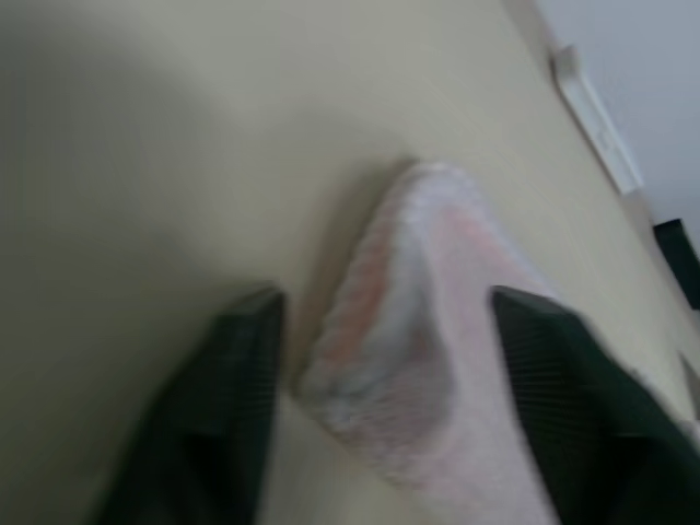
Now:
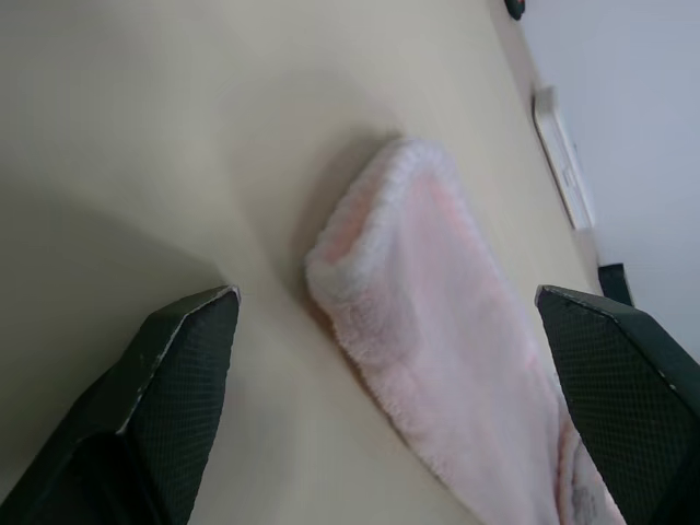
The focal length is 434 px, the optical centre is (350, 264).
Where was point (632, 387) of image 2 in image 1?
on the gripper
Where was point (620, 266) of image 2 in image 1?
[678, 222]
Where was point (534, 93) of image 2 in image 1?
[552, 57]
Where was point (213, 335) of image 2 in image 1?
on the gripper
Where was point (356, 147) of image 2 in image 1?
[362, 189]
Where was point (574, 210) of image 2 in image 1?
[617, 174]
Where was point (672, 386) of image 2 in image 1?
on the gripper
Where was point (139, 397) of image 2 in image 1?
on the gripper
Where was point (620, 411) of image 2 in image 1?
on the gripper
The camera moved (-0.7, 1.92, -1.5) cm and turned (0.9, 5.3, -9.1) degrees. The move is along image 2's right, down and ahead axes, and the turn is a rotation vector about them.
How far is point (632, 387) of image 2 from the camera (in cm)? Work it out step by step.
In image 1: it moves with the camera, so can't triangulate
Depth ≈ 6.7 cm
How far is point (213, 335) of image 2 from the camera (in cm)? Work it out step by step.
In image 1: it moves with the camera, so can't triangulate
Depth ≈ 7.9 cm
